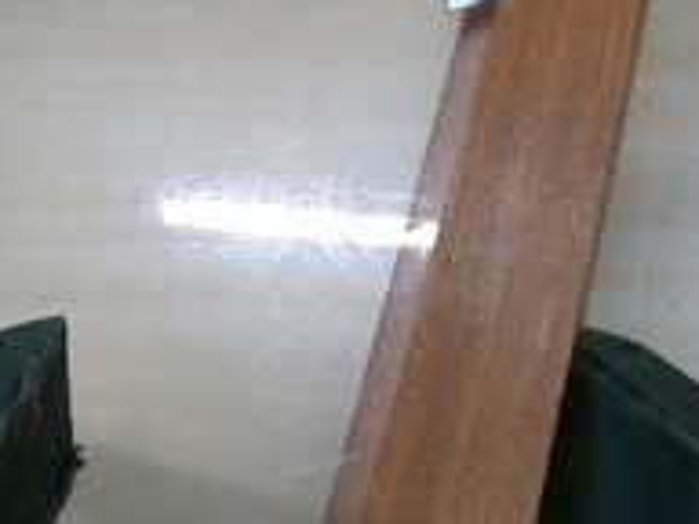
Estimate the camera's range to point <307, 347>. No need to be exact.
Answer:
6 in
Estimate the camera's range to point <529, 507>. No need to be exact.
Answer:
3 in
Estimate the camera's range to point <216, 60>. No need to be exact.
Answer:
8 in
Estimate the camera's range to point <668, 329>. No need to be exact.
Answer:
5 in
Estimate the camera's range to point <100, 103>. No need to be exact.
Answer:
8 in
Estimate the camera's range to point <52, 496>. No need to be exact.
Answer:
3 in
